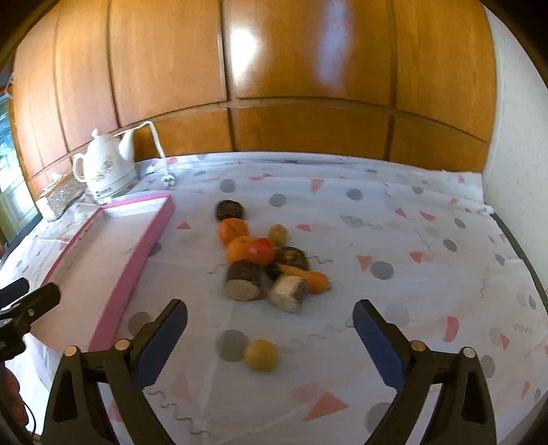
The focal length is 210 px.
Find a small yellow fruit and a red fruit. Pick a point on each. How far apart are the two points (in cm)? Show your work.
Small yellow fruit: pixel (261, 354), depth ≈ 14.5 cm
Red fruit: pixel (261, 249), depth ≈ 20.8 cm
Offset in the image plane ≈ 7.8 cm
Depth offset = 20.8 - 14.5 = 6.3 cm
Straight-line distance = √(offset in the image plane² + depth offset²) = √(7.8² + 6.3²) = 10.0 cm
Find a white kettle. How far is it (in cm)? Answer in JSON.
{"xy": [107, 161], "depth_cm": 37.3}
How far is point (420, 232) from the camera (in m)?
0.275
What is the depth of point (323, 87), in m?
0.366
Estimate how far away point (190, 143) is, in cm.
49.5
